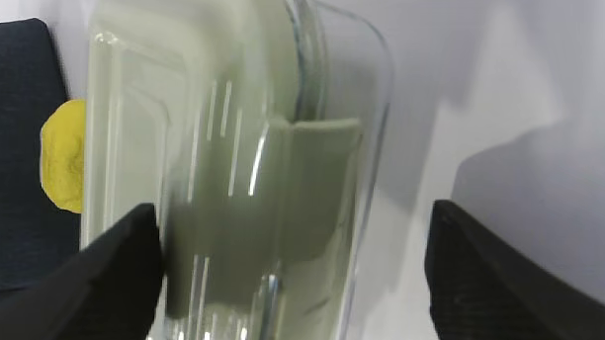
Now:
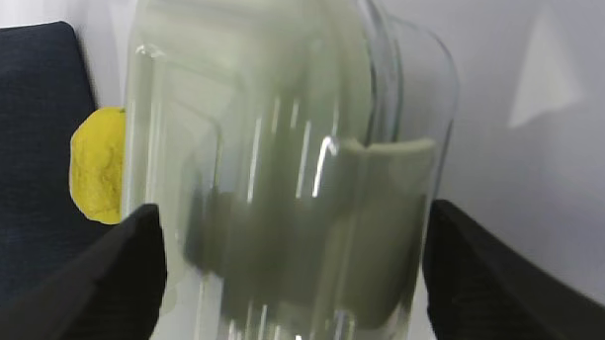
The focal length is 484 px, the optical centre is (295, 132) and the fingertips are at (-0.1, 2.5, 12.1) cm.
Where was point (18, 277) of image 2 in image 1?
out of view
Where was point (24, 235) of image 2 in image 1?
out of view
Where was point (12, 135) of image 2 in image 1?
out of view
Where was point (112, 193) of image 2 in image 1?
[80, 181]
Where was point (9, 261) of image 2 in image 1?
out of view
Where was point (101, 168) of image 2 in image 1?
[70, 158]
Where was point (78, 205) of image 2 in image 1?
[48, 194]
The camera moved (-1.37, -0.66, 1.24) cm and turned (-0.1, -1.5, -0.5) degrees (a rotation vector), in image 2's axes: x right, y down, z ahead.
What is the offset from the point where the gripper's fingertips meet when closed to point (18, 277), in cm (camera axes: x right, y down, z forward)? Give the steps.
Same point in image 1: out of view, so can't triangulate
Depth by eye ≈ 28.9 cm
Right of the camera ≈ -16.4 cm
Down from the camera ≈ 8.6 cm
Offset = (right, down, depth) - fingertips = (-16.4, 8.6, 28.9) - (-0.1, 2.5, 12.1) = (-16.3, 6.1, 16.8) cm
Between the fingers? no
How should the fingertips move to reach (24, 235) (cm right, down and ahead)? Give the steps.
Same point in image 1: out of view, so can't triangulate
Depth by eye ≈ 29.5 cm
Right of the camera = (x - centre x) · depth / focal length = (24 - 295) · 29.5 / 484 = -16.5 cm
Down from the camera = (y - centre y) · depth / focal length = (235 - 132) · 29.5 / 484 = 6.3 cm
Offset = (right, down, depth) - fingertips = (-16.5, 6.3, 29.5) - (-0.1, 2.5, 12.1) = (-16.4, 3.8, 17.4) cm
Between the fingers? no
